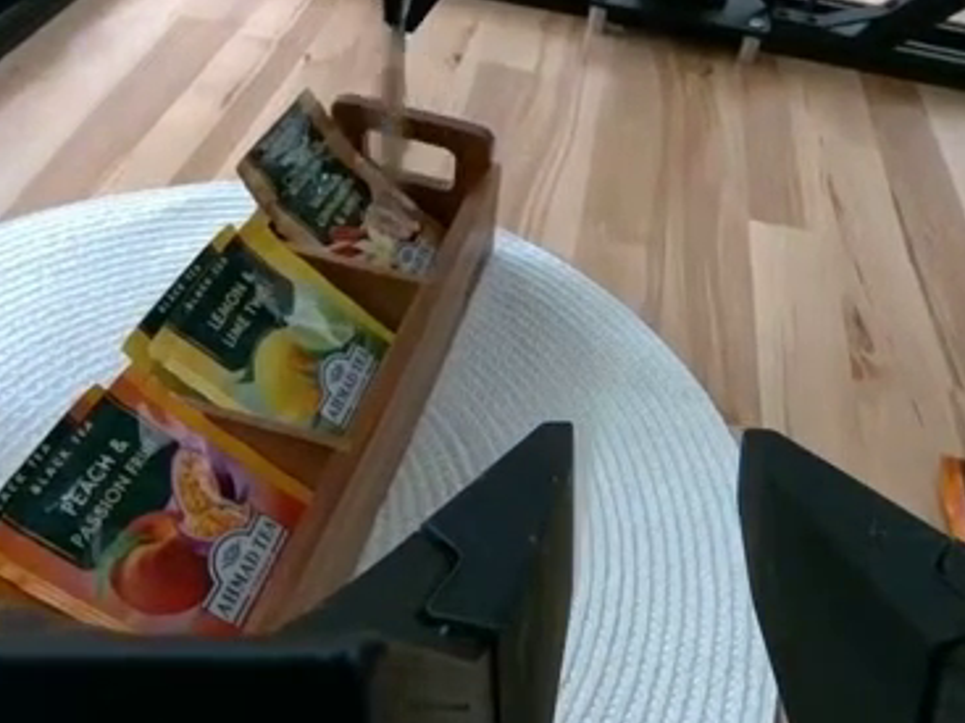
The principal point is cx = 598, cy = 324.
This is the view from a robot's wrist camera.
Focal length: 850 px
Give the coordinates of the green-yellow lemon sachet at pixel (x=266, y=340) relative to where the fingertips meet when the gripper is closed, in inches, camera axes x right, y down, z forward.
(-4.6, -0.5, 6.6)

